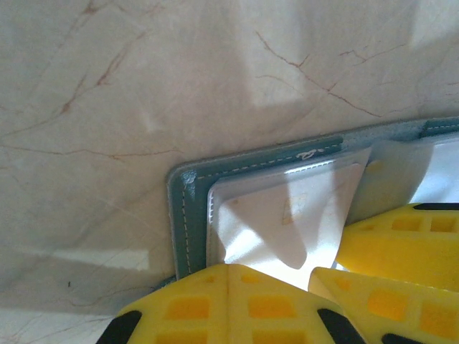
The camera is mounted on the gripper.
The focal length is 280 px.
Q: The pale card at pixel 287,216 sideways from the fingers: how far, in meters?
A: right by 0.020 m
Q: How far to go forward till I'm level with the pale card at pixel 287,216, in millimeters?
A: 11 mm
